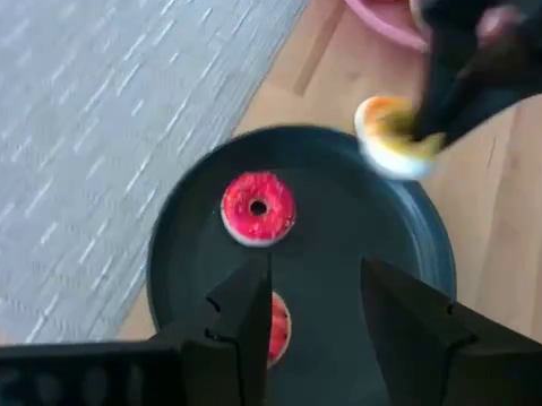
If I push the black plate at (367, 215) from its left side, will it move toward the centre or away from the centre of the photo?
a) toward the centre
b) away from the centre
b
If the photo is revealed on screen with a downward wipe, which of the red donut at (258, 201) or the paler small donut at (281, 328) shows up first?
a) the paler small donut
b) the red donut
b
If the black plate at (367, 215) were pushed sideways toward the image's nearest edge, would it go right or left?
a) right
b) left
a
